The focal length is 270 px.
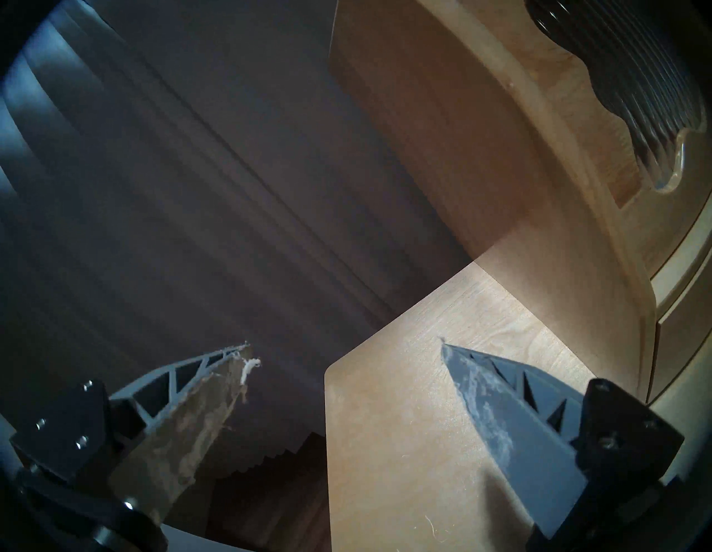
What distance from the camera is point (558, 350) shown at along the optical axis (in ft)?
0.935

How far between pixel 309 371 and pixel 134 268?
772 millimetres

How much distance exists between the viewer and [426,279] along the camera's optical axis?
1019 mm

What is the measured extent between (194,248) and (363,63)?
852 millimetres

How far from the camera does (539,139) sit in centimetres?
10.0

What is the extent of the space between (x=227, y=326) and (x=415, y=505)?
896mm

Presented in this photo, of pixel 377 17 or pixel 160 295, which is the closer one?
pixel 377 17

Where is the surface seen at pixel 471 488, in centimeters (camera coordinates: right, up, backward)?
(12.7, -22.8, -25.0)

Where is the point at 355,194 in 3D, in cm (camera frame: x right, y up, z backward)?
(1.1, 25.6, -86.0)

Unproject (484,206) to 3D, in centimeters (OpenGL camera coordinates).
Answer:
(11.9, 6.1, -23.6)

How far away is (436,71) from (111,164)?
103.9cm

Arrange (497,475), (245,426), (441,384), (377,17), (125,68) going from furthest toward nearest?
(245,426) > (125,68) > (441,384) > (497,475) > (377,17)

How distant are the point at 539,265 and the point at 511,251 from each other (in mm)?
49

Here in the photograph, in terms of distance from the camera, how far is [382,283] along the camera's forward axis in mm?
999

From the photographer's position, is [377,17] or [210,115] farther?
[210,115]

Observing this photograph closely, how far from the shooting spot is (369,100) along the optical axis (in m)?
0.308

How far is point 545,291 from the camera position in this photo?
0.235 meters

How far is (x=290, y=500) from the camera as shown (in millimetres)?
1371

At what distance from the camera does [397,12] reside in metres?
0.111

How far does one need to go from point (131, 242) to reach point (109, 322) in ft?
1.163

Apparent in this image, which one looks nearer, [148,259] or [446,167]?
[446,167]

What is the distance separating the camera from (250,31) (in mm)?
657

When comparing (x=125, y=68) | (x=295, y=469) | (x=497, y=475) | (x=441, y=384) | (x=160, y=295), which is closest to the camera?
(x=497, y=475)
